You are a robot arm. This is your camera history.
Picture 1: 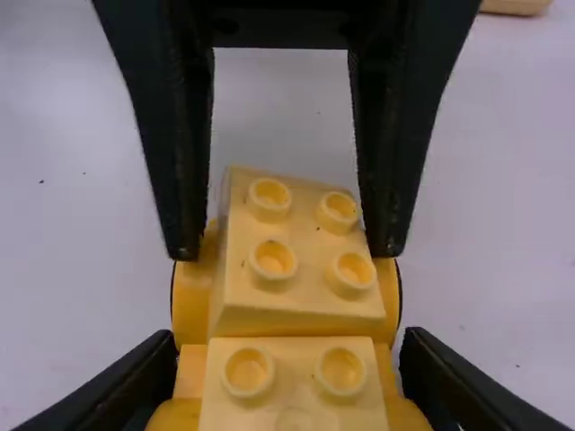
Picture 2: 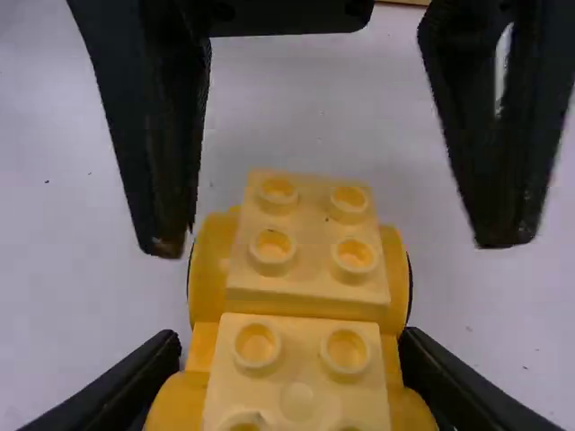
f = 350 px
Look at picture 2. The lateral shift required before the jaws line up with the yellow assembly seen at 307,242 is 3 mm to the right.
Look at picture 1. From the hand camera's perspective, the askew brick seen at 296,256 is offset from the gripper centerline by 36 mm up.
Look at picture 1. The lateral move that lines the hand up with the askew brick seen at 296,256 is 1 mm to the right.
